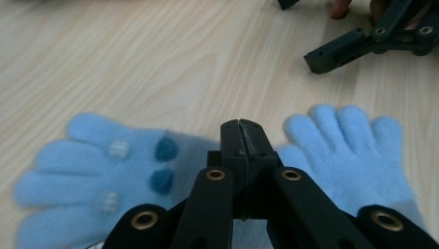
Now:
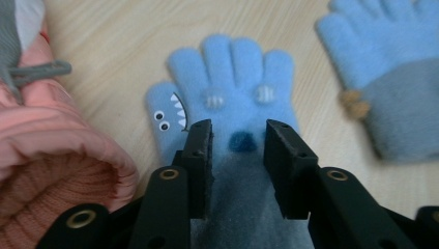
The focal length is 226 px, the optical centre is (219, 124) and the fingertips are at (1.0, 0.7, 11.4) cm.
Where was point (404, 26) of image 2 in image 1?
[363, 159]
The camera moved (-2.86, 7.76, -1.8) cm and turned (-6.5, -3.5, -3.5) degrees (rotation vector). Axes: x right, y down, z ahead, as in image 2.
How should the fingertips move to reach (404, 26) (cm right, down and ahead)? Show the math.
Same point in image 1: (363, 159)
Lens distortion: small
Corrected for the turn = (363, 159) rotated by (6.5, 3.5, 3.5) degrees = (379, 143)
Parallax in y = 143 - 26 = 117 px
Pixels from centre = 143 - 124 = 19 px
Depth = (focal length · move down - pixels from centre · move ahead) / parallax = (226 · 7.76 - 19 · (-1.8)) / 117 = (1753.76 - (-34.2)) / 117 = 1787.96 / 117 = 15.3 cm
Right of the camera ≈ 12.7 cm
Down from the camera ≈ -6.7 cm
From the fingertips = (right, down, depth) - fingertips = (12.7, -6.7, 15.3) - (1.0, 0.7, 11.4) = (11.7, -7.4, 3.9) cm
Would closing now pinch that exact spot? no
